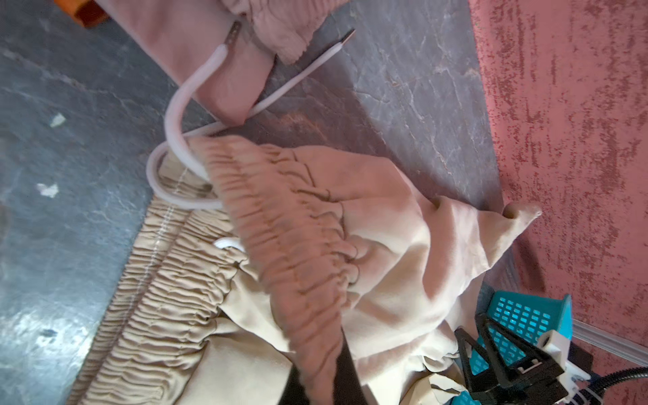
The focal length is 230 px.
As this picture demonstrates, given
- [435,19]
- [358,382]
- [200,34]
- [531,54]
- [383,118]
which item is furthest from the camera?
[531,54]

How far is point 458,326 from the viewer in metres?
0.396

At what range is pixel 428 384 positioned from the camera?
0.323 m

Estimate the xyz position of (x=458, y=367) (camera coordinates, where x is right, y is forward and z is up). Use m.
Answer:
(0.227, 0.374, -0.257)

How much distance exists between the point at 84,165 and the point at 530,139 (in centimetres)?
52.3

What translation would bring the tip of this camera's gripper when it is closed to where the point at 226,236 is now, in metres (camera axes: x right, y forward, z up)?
(-0.054, 0.038, 0.032)

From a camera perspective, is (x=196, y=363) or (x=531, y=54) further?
(x=531, y=54)

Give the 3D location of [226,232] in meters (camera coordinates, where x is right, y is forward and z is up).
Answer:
(-0.055, 0.132, -0.017)

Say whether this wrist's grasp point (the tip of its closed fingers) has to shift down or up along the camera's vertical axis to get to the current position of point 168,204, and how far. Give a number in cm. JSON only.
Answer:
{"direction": "up", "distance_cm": 4.9}

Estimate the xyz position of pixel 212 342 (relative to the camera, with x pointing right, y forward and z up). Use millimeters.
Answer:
(-63, 133, -77)

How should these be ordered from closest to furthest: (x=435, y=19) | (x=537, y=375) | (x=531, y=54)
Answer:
1. (x=435, y=19)
2. (x=537, y=375)
3. (x=531, y=54)

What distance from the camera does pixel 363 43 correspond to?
19.0cm

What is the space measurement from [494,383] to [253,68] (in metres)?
0.454

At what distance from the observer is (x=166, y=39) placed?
9.6 centimetres

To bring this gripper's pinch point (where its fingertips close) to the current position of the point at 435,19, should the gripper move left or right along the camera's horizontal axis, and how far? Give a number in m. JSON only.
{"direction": "right", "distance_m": 0.121}

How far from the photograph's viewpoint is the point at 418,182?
0.266 m

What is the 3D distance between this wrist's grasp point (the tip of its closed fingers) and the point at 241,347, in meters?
0.073

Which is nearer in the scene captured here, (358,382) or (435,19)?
(358,382)

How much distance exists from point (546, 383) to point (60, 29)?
1.640 ft

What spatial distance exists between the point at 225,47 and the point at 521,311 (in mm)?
601

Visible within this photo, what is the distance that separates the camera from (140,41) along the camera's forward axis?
0.304ft

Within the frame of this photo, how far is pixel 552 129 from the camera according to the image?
0.335 m

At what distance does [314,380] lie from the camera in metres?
0.064

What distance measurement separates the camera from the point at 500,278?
1.642 ft

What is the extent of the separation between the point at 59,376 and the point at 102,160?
0.102 metres

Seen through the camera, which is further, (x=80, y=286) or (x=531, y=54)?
(x=531, y=54)

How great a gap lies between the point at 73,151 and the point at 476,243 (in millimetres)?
382
